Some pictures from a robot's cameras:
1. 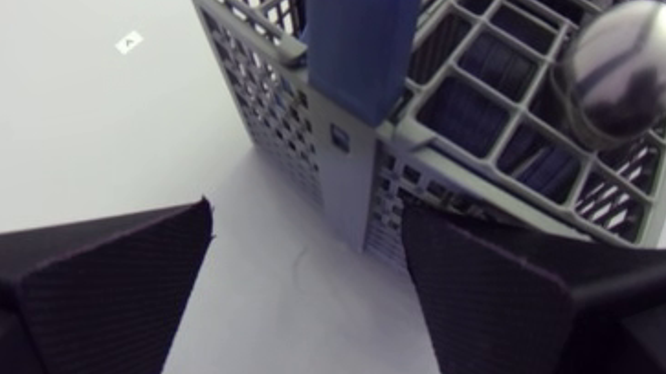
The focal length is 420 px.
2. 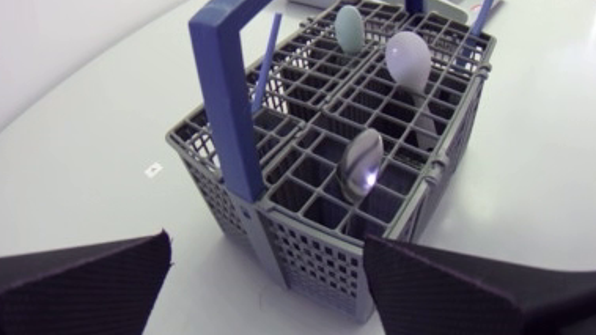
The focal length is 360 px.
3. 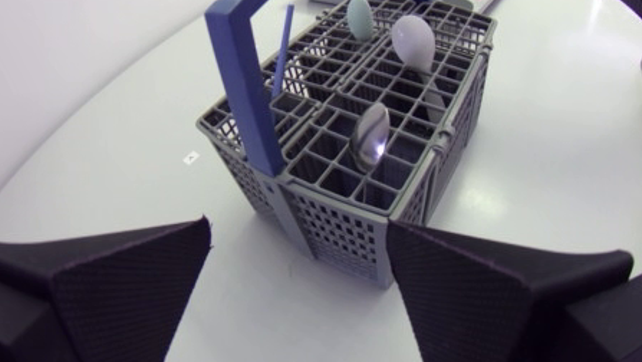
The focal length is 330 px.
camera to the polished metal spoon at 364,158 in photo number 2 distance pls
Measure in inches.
About 6.1 inches
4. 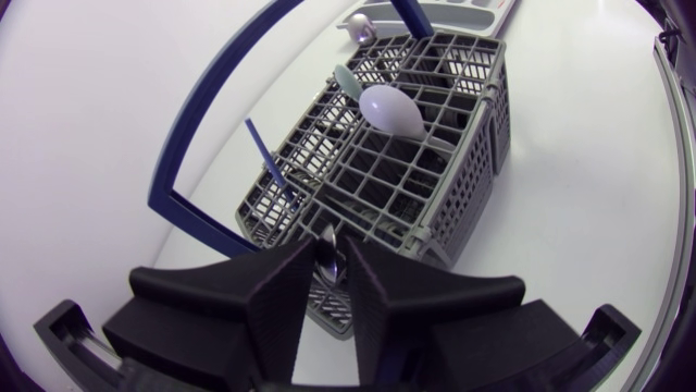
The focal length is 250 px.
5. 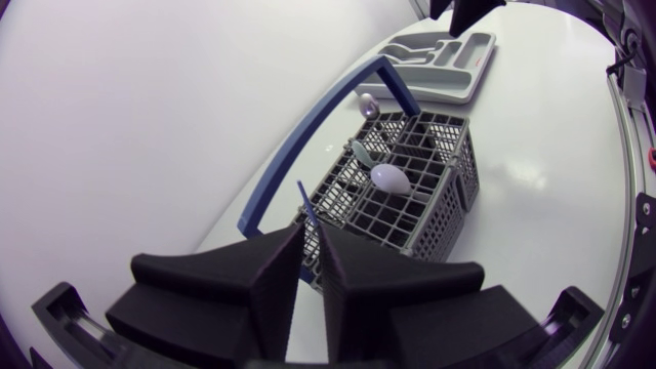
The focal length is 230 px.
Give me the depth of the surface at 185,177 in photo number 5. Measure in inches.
About 25.0 inches
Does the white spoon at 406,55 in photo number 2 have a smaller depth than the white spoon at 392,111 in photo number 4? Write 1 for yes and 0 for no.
0
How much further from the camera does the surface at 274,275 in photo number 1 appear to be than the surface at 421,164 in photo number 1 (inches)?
About 4.0 inches
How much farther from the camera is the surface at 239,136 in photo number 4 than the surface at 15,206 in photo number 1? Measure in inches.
15.4 inches
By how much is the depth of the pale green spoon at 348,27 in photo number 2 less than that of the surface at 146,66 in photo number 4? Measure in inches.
8.2 inches
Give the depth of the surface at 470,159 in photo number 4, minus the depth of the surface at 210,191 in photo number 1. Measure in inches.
-2.8 inches
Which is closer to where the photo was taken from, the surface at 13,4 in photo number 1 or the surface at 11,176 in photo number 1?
The surface at 11,176 in photo number 1
